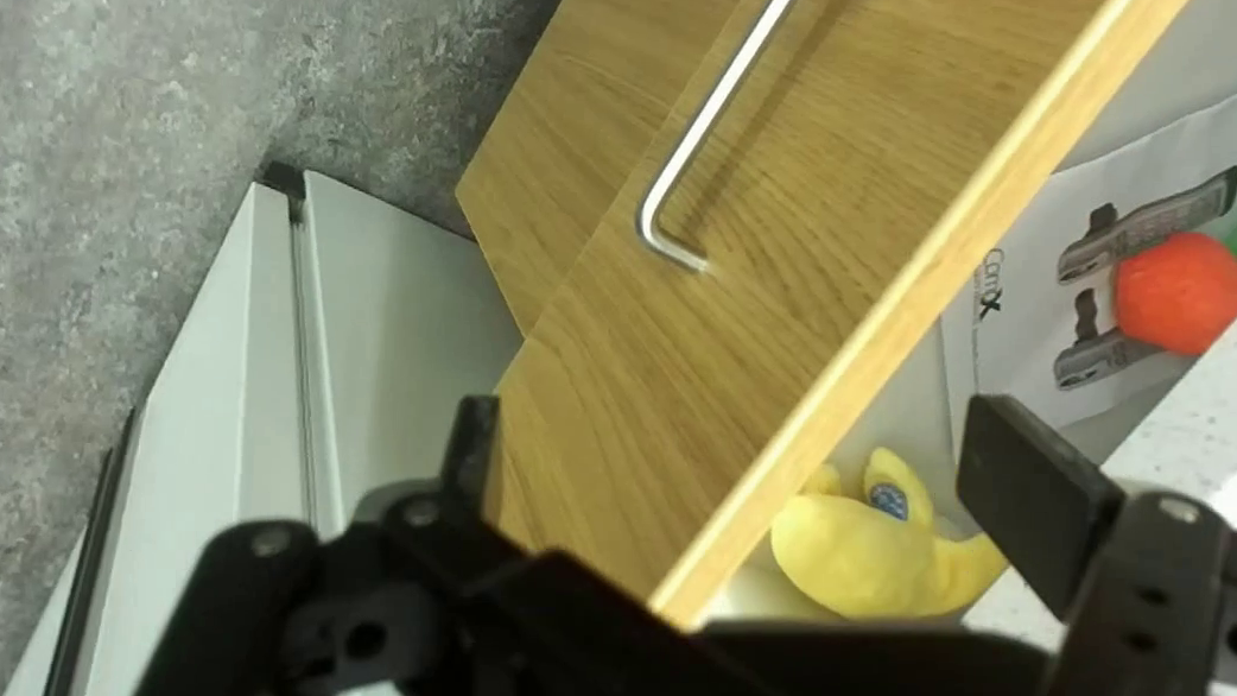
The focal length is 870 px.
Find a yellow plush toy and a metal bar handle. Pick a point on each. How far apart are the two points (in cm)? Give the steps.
Yellow plush toy: at (864, 555), depth ~ 37.4 cm
Metal bar handle: at (720, 97), depth ~ 26.6 cm
Offset across the image ~ 18.9 cm
Depth offset = 37.4 - 26.6 = 10.8 cm
Distance = sqrt(offset across the image**2 + depth offset**2) = sqrt(18.9**2 + 10.8**2) = 21.8 cm
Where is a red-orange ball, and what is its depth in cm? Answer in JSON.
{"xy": [1185, 292], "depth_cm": 36.4}
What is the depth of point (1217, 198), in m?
0.377
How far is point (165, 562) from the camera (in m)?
0.571
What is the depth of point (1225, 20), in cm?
34.7
